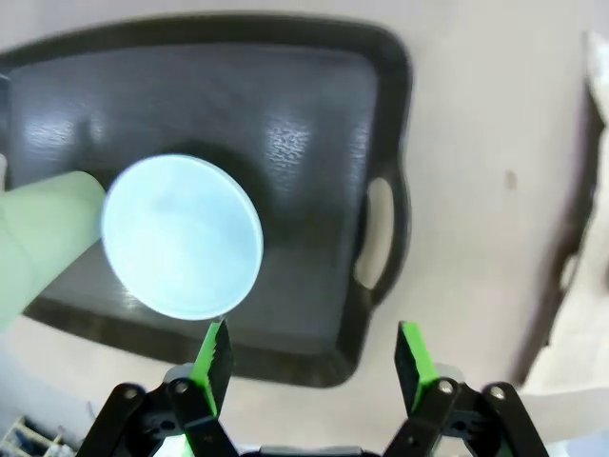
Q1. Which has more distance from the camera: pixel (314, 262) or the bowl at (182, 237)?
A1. pixel (314, 262)

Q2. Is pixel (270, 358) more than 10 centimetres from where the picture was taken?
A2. yes

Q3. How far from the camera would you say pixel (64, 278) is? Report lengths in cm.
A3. about 29.8 centimetres

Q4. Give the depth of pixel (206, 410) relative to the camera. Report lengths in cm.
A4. about 8.5 centimetres

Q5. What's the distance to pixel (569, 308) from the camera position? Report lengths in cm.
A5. about 26.4 centimetres

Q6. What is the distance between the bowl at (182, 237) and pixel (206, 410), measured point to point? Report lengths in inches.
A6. about 5.6 inches

